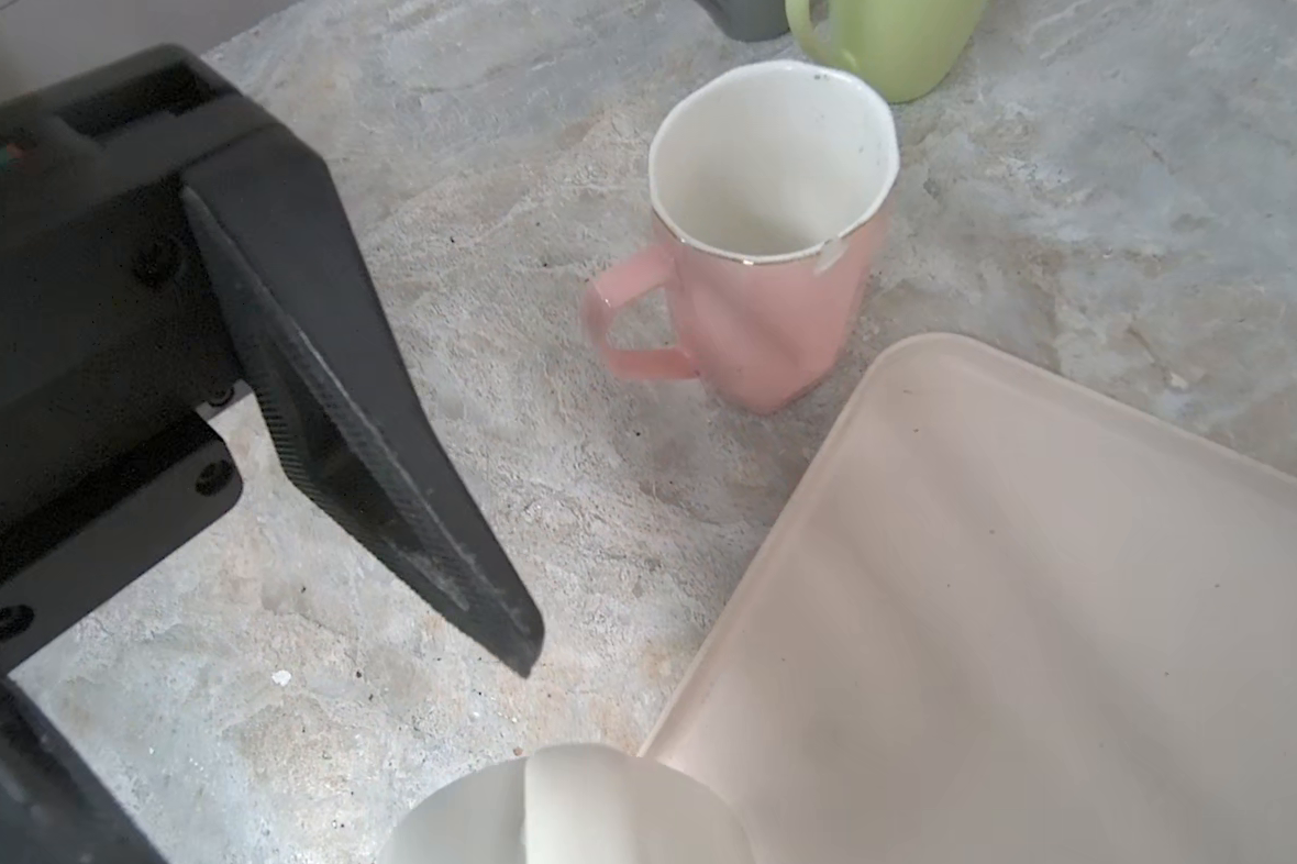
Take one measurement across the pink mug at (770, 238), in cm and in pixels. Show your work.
True size ≈ 8.4 cm
Endpoints: (651, 196), (867, 273)
Size in the image = sqrt((867 - 651)^2 + (273 - 196)^2) = 229 px
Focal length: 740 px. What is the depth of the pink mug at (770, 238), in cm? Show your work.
Depth = focal length * true size / size in the image = 740 * 8.4 / 229 = 27.1 cm
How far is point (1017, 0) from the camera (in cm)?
43.0
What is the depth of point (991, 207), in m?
0.379
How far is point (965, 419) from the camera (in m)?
0.337
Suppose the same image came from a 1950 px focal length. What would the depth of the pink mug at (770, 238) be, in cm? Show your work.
Depth = focal length * true size / size in the image = 1950 * 8.4 / 229 = 71.5 cm
